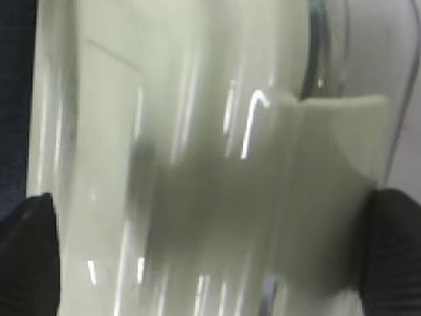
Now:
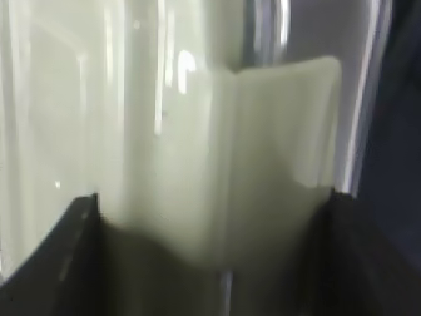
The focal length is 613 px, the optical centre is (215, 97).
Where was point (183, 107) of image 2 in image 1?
moved
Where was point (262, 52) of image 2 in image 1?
moved
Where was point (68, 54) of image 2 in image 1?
moved
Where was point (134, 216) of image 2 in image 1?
moved
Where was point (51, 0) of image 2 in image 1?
moved
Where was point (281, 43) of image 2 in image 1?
moved
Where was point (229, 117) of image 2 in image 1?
moved
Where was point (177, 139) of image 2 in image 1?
moved
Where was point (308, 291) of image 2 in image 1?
on the gripper
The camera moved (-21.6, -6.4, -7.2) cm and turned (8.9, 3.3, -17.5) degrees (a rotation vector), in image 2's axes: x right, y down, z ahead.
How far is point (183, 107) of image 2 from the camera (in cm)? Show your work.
Same point in image 1: it moved, so can't triangulate
Depth ≈ 8.9 cm
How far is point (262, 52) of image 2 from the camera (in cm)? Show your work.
Same point in image 1: it moved, so can't triangulate
Depth ≈ 8.9 cm
